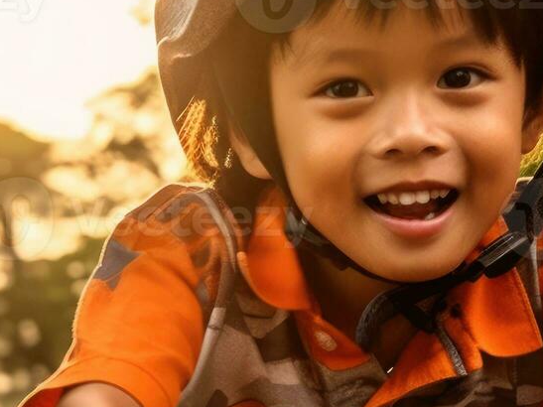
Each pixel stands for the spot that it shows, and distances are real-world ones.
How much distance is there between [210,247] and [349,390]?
310 millimetres

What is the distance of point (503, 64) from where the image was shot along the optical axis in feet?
7.93

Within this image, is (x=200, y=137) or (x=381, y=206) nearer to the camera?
(x=381, y=206)

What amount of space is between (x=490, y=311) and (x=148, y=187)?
20.8 feet

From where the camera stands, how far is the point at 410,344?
2480mm

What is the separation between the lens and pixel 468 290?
2539 mm

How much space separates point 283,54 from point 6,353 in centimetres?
2618

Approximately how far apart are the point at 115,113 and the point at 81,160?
11.3 feet

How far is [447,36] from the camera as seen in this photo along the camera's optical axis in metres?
2.35

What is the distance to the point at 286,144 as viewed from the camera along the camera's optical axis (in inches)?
97.7

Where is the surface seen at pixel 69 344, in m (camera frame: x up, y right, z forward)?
(-0.20, -0.29, 2.40)

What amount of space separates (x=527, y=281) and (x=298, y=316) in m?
0.36

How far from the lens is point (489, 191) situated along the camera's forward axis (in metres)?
2.37

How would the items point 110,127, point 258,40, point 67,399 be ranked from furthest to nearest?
point 110,127 → point 258,40 → point 67,399

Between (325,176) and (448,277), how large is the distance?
0.82 feet

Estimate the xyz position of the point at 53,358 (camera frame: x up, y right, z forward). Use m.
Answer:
(-1.85, -2.60, 19.92)

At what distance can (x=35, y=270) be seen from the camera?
2046 centimetres

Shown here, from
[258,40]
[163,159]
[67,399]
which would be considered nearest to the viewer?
[67,399]

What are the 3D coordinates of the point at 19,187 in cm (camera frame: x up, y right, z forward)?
(19, -291, 1936)

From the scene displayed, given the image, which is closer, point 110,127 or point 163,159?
point 163,159

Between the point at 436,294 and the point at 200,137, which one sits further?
the point at 200,137

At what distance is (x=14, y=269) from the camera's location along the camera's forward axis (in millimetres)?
24798

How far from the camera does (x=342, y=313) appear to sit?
2656 millimetres
